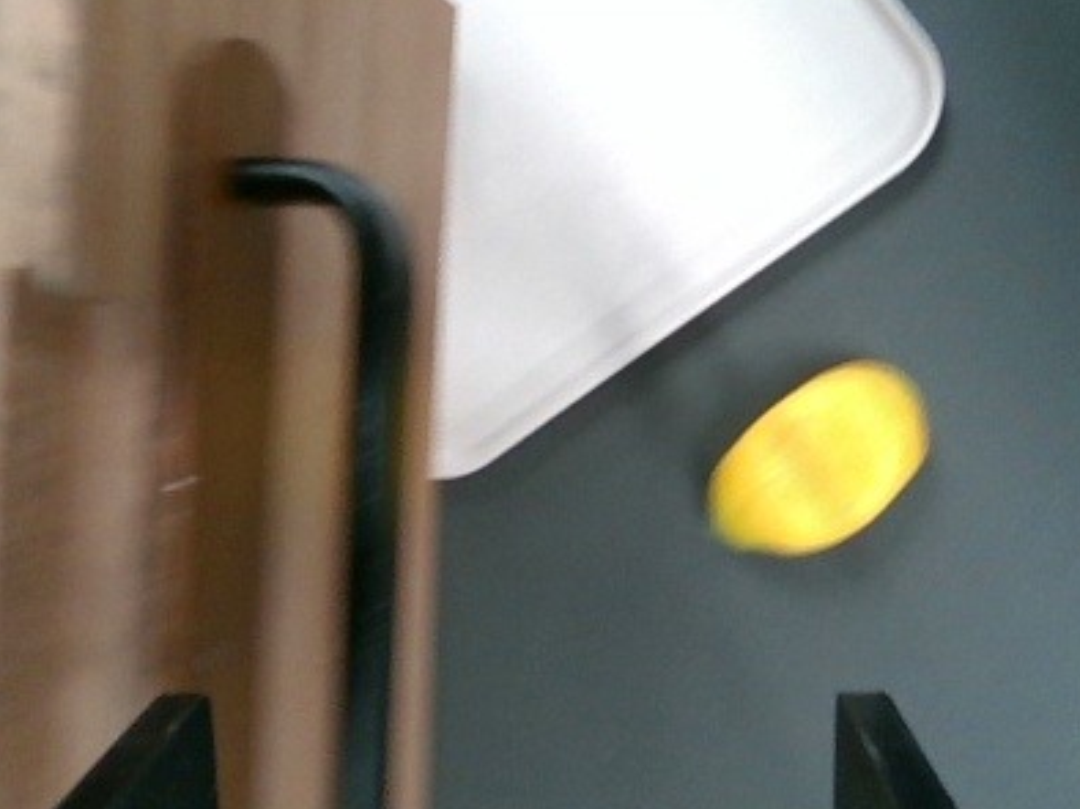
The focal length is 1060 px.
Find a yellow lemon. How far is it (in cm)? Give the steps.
Location: (820, 464)
Opposite edges: (738, 547), (907, 378)
Apparent size = √((907 − 738)² + (547 − 378)²) = 239 px
True size ≈ 8.5 cm
Distance from the camera = focal length × true size / apparent size = 1060 × 8.5 / 239 = 37.7 cm
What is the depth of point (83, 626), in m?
0.15
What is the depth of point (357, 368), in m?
0.17
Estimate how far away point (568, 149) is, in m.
0.43
